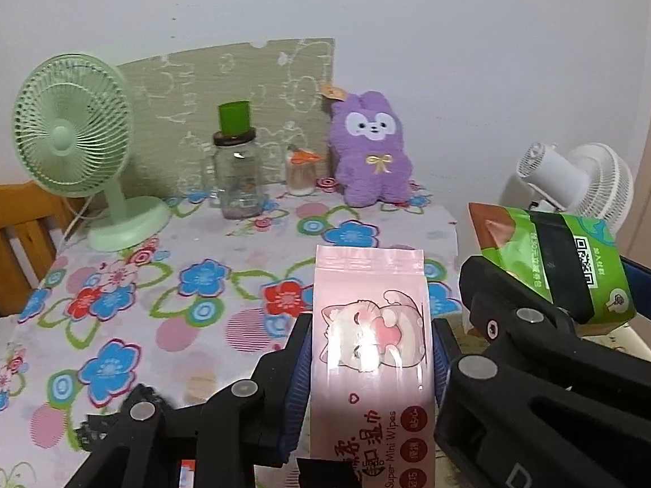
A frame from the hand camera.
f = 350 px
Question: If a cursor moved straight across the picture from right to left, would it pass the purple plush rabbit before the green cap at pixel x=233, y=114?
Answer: yes

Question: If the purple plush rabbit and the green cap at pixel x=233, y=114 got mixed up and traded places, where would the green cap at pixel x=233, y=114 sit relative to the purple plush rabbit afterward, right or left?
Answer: right

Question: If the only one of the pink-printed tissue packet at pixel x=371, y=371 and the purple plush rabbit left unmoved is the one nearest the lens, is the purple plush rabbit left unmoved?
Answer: no

